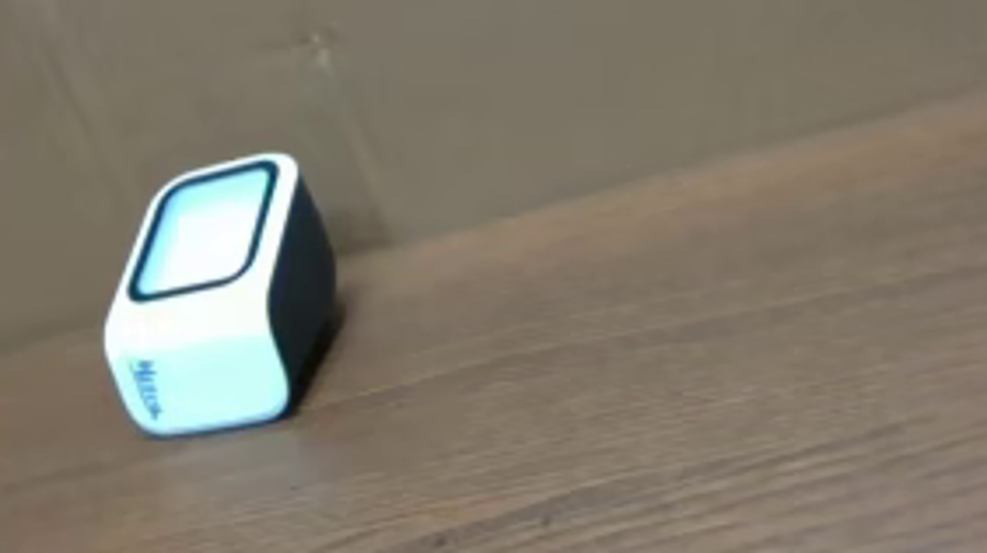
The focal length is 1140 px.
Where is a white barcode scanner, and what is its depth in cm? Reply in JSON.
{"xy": [222, 316], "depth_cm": 51.3}
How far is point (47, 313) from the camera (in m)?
0.73
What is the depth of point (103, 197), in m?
0.69
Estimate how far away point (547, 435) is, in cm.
44.6
